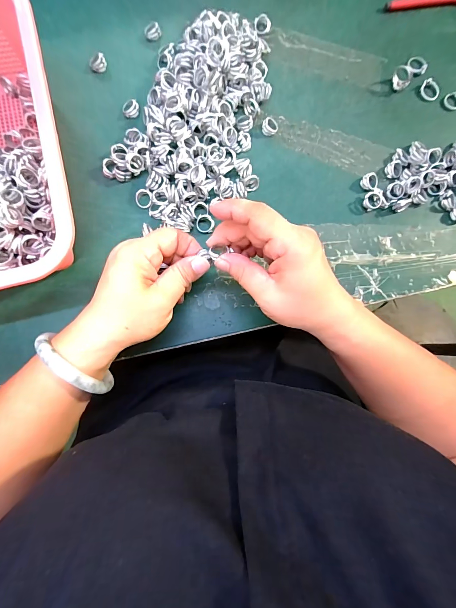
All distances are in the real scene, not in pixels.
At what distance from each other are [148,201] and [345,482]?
0.286 m

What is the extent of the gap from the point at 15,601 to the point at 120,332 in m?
0.138

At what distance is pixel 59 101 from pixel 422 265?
42.4 centimetres

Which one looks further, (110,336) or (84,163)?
(84,163)

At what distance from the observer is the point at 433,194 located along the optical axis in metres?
0.321

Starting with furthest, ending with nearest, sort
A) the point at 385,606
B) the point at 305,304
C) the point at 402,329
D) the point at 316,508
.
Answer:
the point at 402,329 → the point at 305,304 → the point at 316,508 → the point at 385,606

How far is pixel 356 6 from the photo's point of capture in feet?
1.145

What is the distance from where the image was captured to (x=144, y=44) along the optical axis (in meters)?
0.331

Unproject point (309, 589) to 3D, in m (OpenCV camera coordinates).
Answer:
(0.035, 0.122, 0.125)

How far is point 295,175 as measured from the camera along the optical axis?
1.036 ft

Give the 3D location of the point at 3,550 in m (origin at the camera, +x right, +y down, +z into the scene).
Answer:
(-0.106, 0.116, 0.139)

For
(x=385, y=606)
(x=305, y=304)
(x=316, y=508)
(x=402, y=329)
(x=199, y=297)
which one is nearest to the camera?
(x=385, y=606)

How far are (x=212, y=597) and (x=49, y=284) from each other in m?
0.274

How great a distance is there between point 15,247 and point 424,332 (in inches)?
44.93

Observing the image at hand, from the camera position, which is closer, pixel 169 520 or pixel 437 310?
pixel 169 520

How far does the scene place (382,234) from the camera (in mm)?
313

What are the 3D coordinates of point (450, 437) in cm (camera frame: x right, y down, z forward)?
(18.0, 10.7, 23.7)

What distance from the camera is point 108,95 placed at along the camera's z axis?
32.1 centimetres

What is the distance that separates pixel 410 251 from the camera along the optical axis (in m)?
0.313

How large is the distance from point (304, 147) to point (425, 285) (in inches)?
7.68

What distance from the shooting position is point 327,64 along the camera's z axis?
33.8 centimetres

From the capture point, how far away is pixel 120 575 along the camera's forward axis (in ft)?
0.419

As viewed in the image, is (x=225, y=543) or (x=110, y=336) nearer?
(x=225, y=543)
